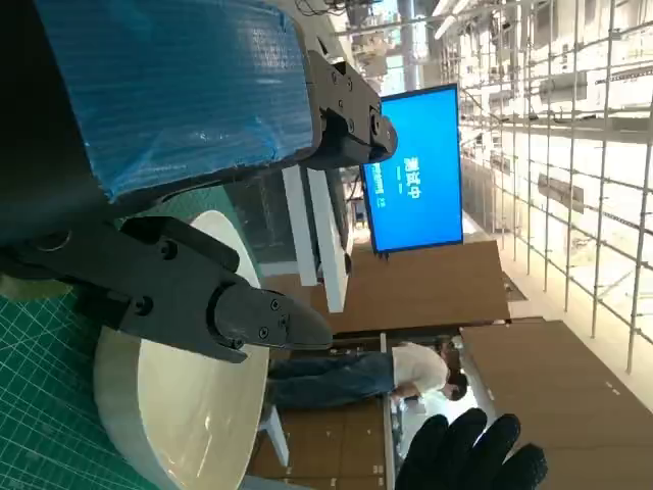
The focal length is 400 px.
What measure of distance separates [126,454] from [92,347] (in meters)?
0.075

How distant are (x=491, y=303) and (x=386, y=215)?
1.619 meters

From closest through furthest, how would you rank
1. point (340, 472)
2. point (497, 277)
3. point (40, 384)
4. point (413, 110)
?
1. point (40, 384)
2. point (413, 110)
3. point (340, 472)
4. point (497, 277)

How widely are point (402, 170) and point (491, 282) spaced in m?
1.713

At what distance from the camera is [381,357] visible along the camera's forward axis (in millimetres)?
2208

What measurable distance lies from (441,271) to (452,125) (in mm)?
1744

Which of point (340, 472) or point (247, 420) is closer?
point (247, 420)

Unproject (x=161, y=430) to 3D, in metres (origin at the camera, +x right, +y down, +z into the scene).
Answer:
(-0.135, 0.151, 0.328)

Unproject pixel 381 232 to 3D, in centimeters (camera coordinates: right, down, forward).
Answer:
(17.4, -4.8, 124.6)

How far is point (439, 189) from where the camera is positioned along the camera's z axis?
115.4cm

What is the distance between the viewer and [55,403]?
23.8 cm

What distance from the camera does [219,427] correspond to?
403 millimetres

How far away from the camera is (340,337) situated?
8.764 feet

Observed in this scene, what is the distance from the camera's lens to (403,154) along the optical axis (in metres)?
1.113

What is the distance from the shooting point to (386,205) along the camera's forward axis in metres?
1.199

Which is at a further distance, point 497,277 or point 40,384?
point 497,277

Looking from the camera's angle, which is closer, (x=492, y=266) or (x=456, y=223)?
(x=456, y=223)

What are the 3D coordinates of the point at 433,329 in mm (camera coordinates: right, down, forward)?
(688, 519, 2545)

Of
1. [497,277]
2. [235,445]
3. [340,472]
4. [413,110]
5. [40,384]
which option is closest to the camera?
[40,384]

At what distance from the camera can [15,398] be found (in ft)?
0.694

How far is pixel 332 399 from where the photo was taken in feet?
7.081

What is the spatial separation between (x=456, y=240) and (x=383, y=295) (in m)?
1.503

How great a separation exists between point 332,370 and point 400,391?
0.389 meters
